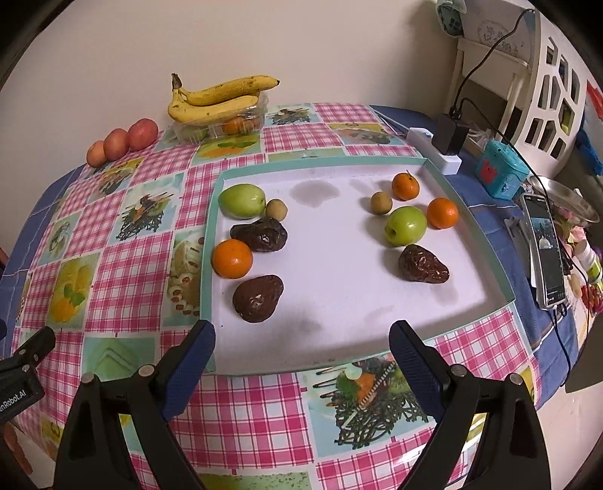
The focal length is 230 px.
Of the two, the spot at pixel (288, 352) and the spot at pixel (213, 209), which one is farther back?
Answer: spot at pixel (213, 209)
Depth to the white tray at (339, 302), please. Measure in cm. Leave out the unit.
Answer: 19.8
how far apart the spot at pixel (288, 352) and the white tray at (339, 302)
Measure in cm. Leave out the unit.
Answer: 6.2
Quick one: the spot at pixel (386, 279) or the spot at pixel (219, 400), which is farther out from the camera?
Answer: spot at pixel (386, 279)
